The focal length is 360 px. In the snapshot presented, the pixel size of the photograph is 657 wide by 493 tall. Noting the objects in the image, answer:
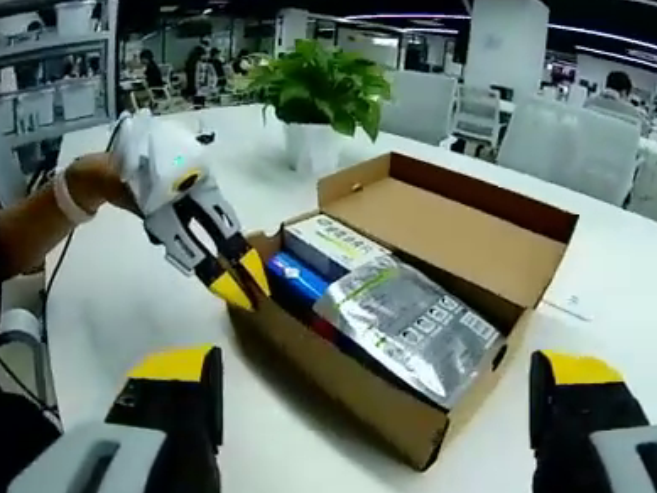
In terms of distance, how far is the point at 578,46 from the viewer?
382.2 centimetres

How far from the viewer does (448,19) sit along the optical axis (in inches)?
174.89

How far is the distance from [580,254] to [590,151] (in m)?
0.530

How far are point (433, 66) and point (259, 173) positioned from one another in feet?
16.376

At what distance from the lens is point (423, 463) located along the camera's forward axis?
0.789ft

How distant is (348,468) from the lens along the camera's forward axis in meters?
0.254

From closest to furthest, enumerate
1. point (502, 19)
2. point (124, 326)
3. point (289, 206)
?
1. point (124, 326)
2. point (289, 206)
3. point (502, 19)

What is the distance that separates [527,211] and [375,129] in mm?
499

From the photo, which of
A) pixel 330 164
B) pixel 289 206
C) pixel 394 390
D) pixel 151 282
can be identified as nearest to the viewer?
pixel 394 390

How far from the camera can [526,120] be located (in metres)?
0.995

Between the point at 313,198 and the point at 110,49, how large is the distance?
194.8 cm

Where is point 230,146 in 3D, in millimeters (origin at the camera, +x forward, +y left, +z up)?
(1100, 324, 318)

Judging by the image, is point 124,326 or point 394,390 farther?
point 124,326

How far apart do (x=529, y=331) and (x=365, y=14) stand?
223.53 inches

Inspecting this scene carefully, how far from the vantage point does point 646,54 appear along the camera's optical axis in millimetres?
3159

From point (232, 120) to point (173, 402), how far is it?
1.583m

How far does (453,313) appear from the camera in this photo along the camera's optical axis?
1.063 ft

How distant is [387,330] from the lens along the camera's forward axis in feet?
0.987

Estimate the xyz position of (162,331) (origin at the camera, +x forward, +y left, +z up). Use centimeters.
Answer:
(38.1, 19.5, -10.5)

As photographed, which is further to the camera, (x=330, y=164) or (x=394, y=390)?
(x=330, y=164)

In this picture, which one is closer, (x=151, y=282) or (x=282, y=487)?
(x=282, y=487)

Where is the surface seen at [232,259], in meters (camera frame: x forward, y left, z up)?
(0.333, 0.092, -0.014)

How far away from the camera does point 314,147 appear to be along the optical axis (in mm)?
831
